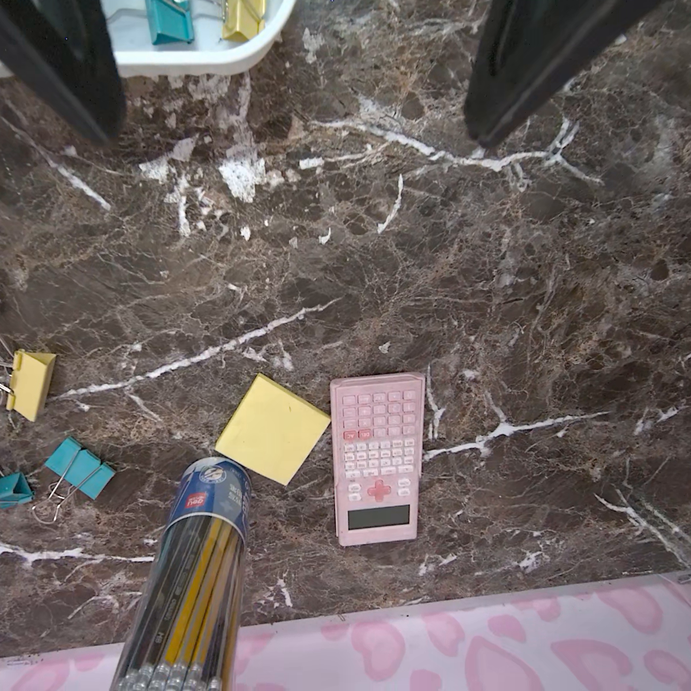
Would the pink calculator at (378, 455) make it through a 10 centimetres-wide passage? yes
